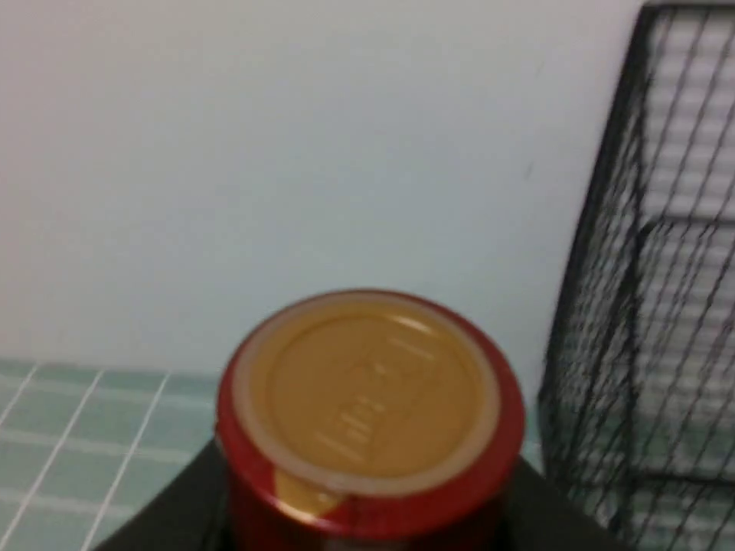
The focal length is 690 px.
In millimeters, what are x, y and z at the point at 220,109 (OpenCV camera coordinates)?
(-80, -90, 375)

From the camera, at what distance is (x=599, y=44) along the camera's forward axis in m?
0.33

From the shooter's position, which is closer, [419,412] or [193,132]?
[419,412]

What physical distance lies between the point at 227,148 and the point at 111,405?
216 millimetres

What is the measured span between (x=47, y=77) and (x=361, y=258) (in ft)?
0.67

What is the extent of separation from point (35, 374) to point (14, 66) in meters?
0.23

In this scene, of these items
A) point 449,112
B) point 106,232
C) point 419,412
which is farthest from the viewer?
point 106,232

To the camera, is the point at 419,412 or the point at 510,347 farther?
the point at 510,347

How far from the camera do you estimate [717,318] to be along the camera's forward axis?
42.8cm

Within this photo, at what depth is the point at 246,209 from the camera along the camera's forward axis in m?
0.41

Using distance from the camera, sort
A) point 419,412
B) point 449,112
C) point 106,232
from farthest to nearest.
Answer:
point 106,232, point 449,112, point 419,412

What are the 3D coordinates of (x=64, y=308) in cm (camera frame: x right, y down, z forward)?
(-21.5, 2.3, 48.5)

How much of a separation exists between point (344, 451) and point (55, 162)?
39.9 centimetres

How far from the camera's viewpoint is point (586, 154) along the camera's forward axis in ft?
1.18

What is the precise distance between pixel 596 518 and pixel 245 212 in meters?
0.35

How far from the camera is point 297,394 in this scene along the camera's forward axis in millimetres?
75

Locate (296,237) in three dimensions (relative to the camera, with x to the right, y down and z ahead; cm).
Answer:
(-4.3, -2.3, 42.1)

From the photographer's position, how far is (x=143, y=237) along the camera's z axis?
438 mm

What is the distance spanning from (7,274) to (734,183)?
0.45 metres

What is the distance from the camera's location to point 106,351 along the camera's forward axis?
0.51 metres

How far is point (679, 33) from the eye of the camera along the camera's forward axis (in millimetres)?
324

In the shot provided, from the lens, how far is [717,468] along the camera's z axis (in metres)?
0.45

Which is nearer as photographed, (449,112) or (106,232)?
(449,112)
